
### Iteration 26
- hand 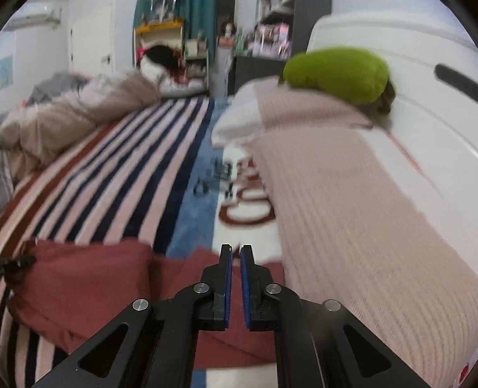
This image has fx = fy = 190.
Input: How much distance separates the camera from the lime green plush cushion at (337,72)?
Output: 0.396 m
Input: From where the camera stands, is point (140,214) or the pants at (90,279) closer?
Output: the pants at (90,279)
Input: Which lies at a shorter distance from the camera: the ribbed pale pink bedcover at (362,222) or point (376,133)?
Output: the ribbed pale pink bedcover at (362,222)
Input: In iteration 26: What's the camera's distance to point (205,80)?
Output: 2.131 m

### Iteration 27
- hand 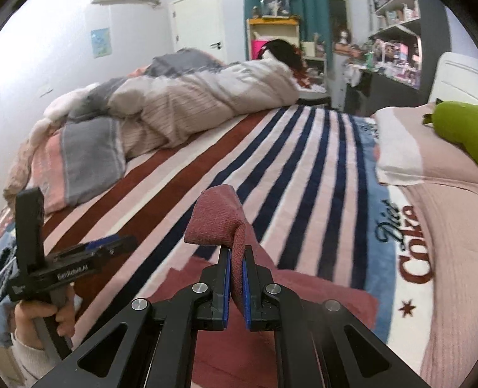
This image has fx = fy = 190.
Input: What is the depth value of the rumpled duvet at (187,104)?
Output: 0.555 m
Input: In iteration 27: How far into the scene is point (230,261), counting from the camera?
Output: 0.103 m
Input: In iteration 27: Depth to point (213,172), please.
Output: 0.496 m
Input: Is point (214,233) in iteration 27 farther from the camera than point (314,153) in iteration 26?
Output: no
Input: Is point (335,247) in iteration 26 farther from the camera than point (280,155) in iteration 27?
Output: no
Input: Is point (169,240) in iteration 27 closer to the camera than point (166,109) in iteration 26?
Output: yes
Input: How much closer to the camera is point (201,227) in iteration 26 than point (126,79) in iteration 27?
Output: 0.150 m
